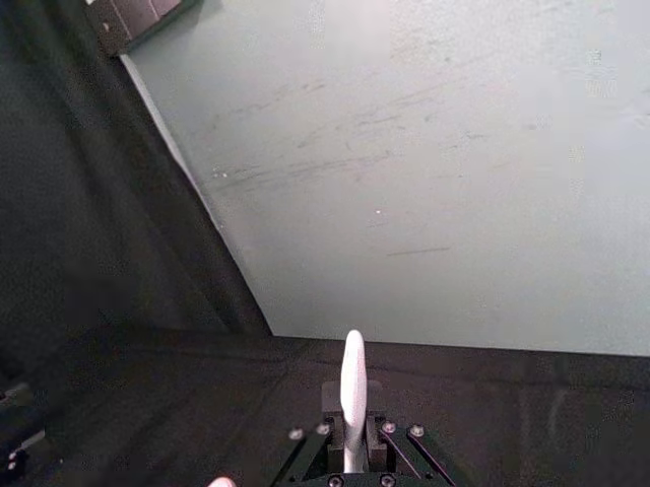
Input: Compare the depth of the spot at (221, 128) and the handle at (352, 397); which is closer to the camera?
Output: handle at (352, 397)
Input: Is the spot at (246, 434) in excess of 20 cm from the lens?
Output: yep
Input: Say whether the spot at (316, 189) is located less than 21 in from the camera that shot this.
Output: nope
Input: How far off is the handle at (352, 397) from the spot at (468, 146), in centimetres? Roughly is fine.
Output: 55
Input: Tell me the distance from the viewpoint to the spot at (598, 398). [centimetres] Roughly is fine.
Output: 31
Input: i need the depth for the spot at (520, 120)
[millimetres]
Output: 556
